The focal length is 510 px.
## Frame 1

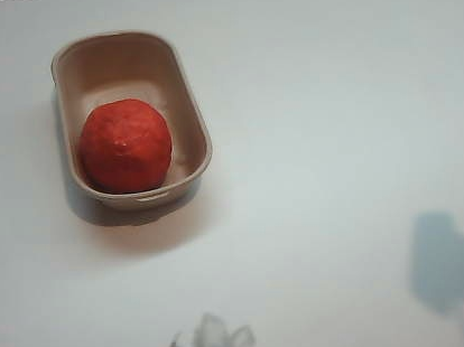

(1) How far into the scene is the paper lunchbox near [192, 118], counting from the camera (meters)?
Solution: 0.449
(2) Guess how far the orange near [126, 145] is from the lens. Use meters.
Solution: 0.388
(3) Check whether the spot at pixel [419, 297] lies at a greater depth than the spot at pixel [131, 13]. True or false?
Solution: false
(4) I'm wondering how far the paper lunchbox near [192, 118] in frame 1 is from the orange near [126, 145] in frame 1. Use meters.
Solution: 0.081
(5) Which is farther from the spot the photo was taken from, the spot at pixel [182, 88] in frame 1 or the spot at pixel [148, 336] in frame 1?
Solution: spot at pixel [182, 88] in frame 1
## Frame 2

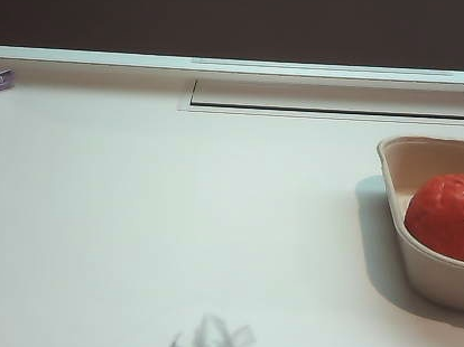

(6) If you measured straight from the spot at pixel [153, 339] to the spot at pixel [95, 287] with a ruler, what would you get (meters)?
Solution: 0.063
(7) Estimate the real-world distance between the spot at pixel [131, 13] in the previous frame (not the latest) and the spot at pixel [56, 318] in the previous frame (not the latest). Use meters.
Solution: 0.354
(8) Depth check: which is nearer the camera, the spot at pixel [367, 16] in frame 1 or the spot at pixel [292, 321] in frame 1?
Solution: spot at pixel [292, 321] in frame 1
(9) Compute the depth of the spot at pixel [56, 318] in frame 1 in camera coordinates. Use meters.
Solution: 0.379
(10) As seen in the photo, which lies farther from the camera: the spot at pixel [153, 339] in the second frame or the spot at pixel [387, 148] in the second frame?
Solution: spot at pixel [387, 148] in the second frame
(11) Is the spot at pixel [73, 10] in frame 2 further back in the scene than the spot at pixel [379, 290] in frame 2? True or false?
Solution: true
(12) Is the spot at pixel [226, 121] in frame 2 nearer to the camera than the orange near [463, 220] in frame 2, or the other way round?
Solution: orange near [463, 220] in frame 2
